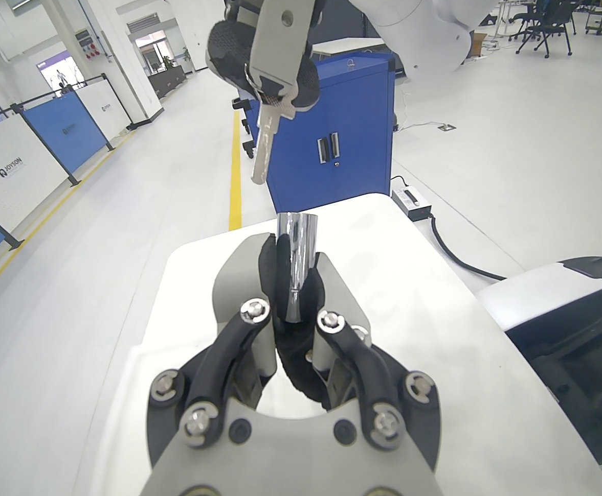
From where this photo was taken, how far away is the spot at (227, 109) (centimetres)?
~449.8 centimetres

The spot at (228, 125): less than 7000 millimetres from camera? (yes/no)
yes

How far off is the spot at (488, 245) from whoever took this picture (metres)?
~1.223 metres

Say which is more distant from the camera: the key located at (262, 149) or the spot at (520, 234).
the spot at (520, 234)

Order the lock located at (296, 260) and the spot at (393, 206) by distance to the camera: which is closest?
the lock located at (296, 260)

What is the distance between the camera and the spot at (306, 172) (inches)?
~46.0 inches

